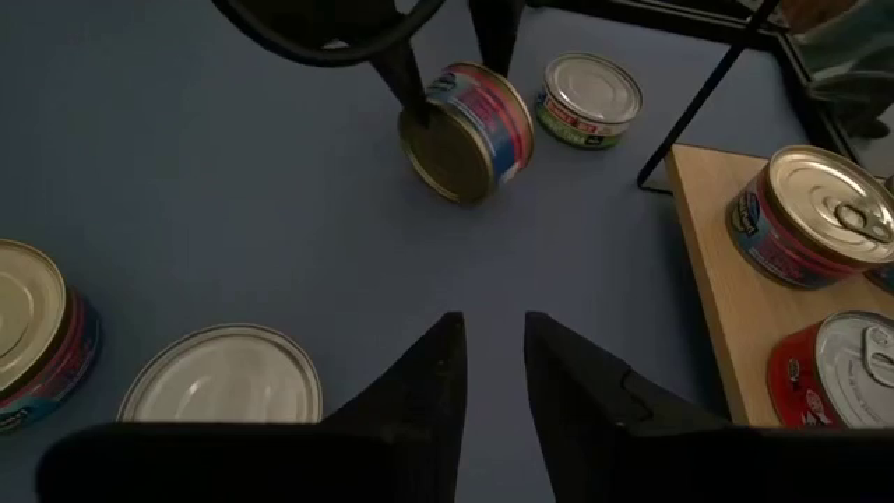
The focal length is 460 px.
Side offset from my fingertips to the red-sided tin at (830, 370) in cm? A rough figure will do.
right by 17
how far is the red-sided tin at (830, 370) in front of gripper along the direction its pointing
I need it in cm. A rough figure will do.
9
